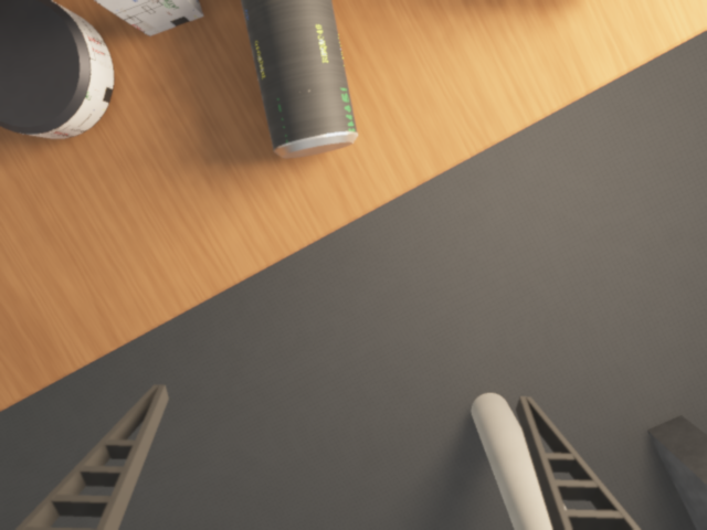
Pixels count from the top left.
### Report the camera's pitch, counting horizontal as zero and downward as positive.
81°.

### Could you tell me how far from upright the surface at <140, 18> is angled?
0°.

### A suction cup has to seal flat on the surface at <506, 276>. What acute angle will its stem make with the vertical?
0°.

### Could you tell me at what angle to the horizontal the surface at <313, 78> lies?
20°.

